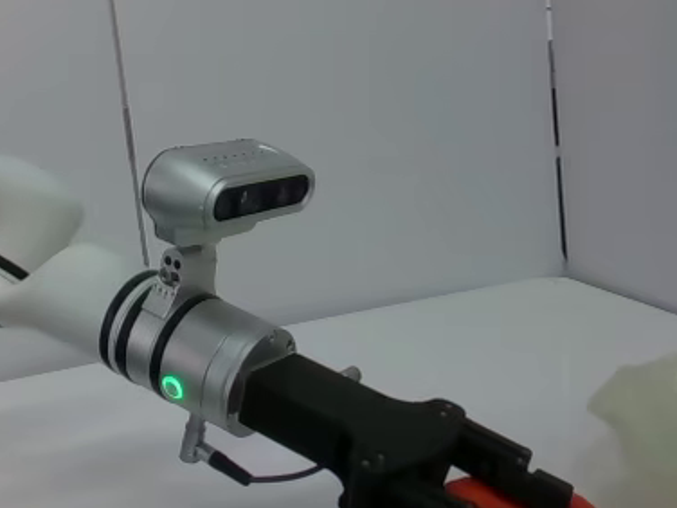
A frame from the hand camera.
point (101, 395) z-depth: 32.7 inches
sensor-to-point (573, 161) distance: 40.0 inches
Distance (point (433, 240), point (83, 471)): 17.2 inches
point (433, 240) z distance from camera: 40.0 inches
